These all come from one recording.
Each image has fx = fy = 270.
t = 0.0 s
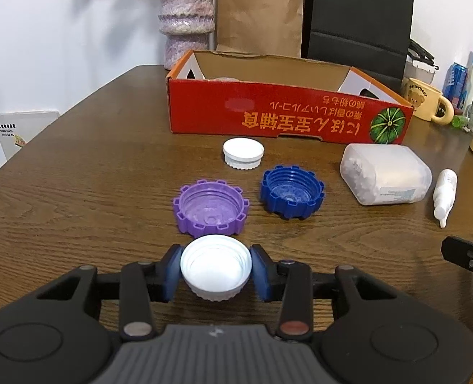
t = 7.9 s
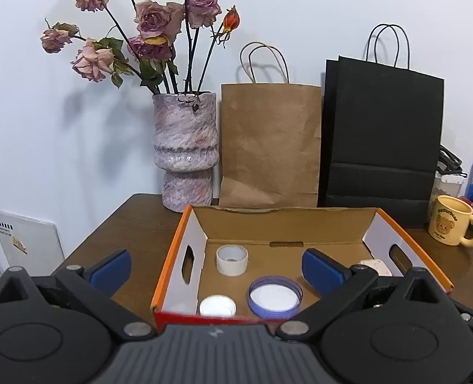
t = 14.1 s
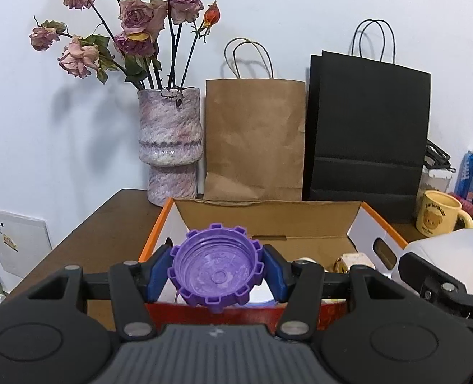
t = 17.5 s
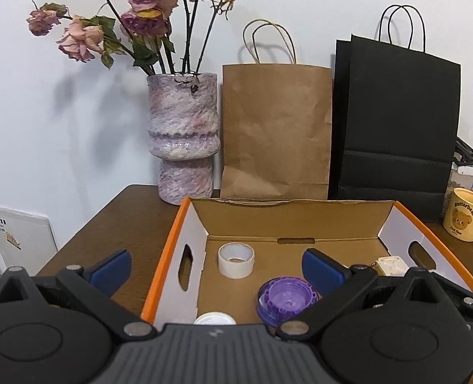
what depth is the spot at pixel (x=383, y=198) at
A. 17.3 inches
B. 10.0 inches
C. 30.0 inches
A
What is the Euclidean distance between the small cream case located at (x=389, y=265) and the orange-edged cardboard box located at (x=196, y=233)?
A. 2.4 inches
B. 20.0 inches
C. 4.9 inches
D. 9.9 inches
D
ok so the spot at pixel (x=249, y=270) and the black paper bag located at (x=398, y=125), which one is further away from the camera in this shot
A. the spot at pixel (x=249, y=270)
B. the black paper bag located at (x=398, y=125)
B
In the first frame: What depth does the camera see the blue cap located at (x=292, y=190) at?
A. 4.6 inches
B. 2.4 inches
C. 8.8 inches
C
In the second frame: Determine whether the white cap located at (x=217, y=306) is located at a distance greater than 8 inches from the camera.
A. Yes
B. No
A
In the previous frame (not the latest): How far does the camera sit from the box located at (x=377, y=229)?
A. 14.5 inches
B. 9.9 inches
A
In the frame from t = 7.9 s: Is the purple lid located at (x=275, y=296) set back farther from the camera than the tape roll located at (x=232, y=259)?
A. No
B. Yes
A
